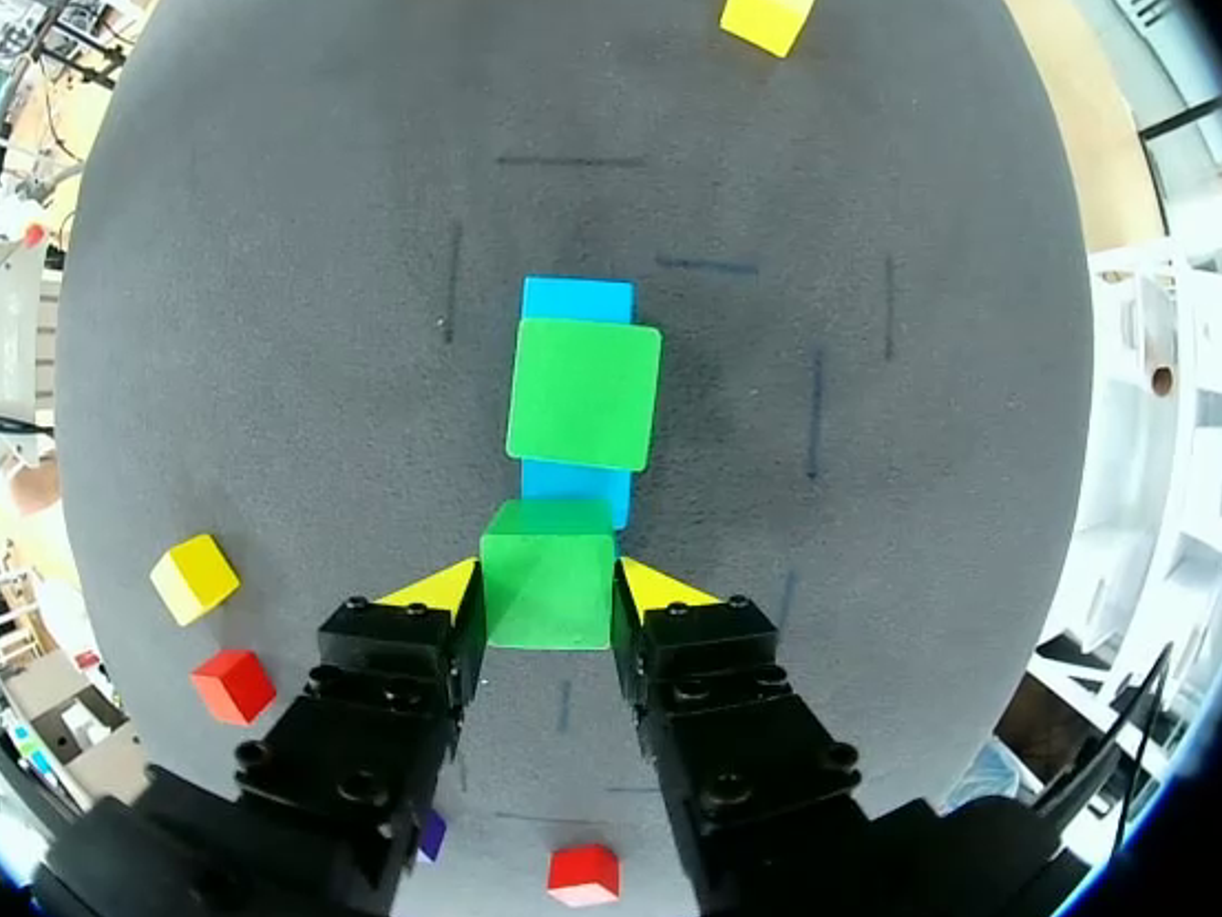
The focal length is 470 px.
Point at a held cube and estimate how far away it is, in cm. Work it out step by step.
Position in the image: (546, 560)
Edges: (482, 574), (613, 574)
Span in pixels = 613 - 482 = 131 px
Physical span ≈ 2.8 cm
Distance from the camera = focal length * physical span / span in pixels = 470 * 2.8 / 131 = 10.0 cm
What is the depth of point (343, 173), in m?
0.16
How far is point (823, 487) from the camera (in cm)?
14.6
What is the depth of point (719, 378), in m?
0.15
